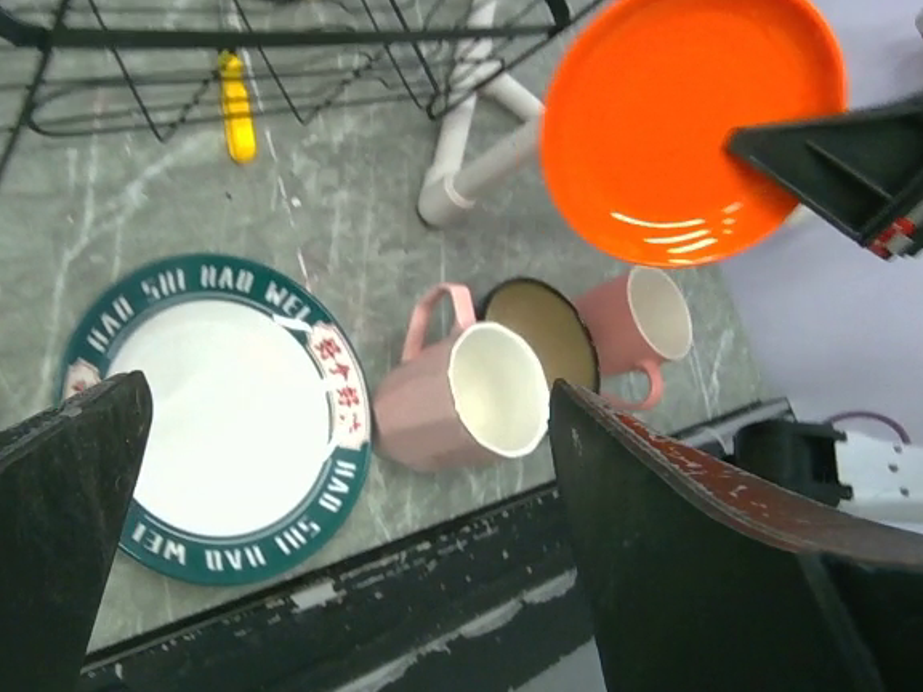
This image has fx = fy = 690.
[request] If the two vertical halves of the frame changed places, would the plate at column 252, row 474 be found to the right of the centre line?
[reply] Yes
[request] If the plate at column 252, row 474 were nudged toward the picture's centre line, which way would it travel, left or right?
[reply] Right
